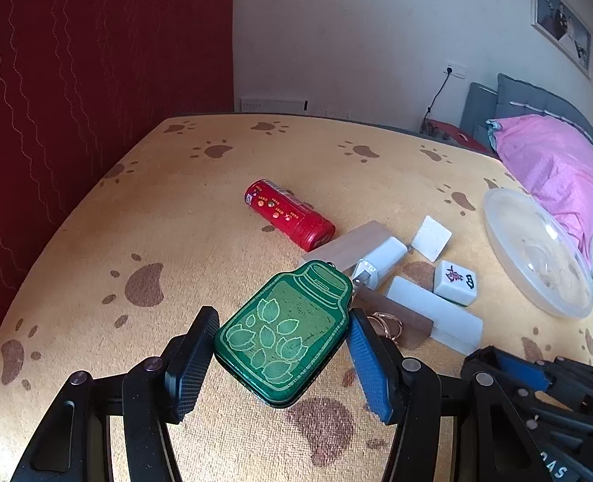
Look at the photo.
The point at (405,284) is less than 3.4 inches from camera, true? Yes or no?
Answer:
No
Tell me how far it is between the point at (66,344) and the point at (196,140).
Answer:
Approximately 13.4 inches
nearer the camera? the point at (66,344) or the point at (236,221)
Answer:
The point at (66,344)
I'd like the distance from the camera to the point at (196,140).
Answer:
Approximately 14.9 inches
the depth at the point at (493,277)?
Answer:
Approximately 8.9 inches
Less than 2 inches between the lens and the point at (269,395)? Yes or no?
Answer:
No
